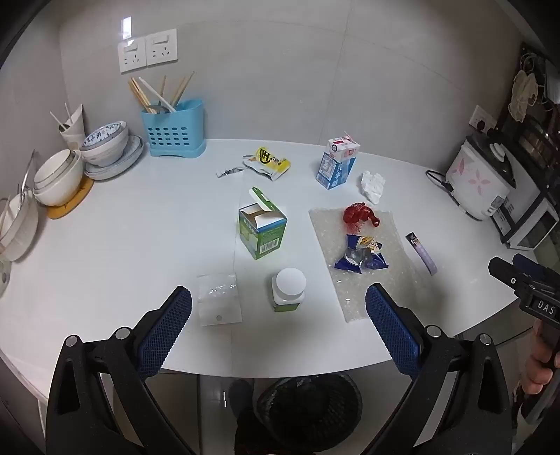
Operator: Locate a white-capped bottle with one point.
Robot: (288,291)
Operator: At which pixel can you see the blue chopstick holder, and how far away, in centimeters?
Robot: (173,128), 41.9 cm
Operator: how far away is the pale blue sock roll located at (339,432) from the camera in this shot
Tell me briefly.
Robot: This photo doesn't show any pale blue sock roll.
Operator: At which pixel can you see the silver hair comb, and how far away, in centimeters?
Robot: This photo doesn't show any silver hair comb.
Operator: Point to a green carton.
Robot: (263,228)
